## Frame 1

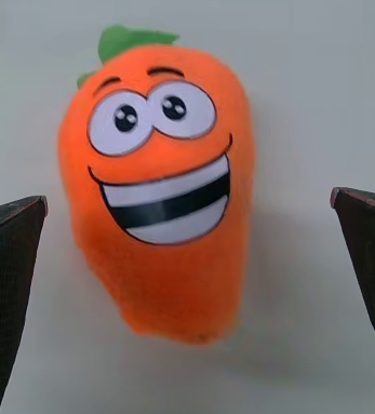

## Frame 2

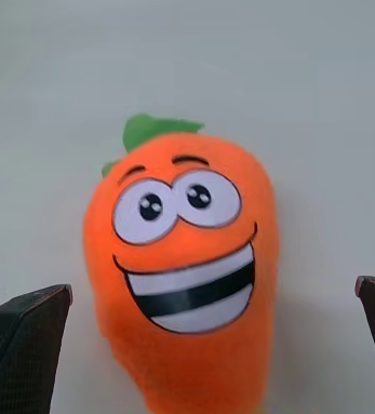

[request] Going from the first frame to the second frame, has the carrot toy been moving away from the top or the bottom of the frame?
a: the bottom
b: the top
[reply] b
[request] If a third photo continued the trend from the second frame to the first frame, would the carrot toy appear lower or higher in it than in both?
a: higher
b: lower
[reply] a
